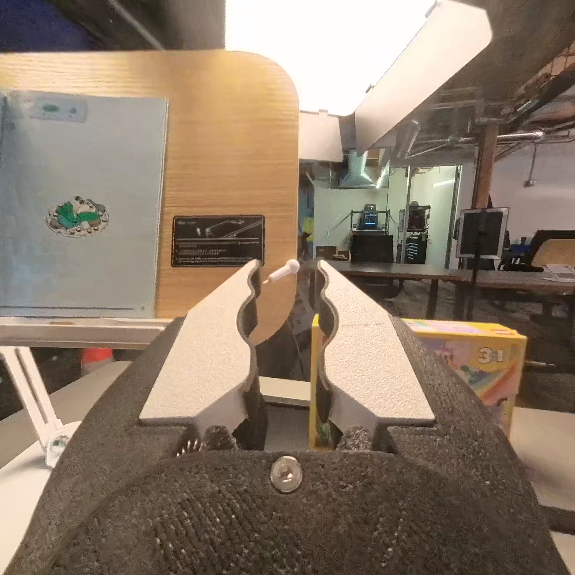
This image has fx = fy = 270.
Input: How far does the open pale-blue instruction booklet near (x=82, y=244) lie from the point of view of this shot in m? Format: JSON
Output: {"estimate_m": 0.21}
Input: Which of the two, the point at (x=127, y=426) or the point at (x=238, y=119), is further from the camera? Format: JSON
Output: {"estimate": "point at (x=238, y=119)"}
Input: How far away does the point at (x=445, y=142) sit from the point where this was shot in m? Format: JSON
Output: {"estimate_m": 4.53}
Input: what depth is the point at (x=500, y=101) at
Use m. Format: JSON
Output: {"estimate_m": 3.74}
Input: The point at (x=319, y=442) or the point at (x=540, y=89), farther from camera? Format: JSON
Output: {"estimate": "point at (x=540, y=89)"}
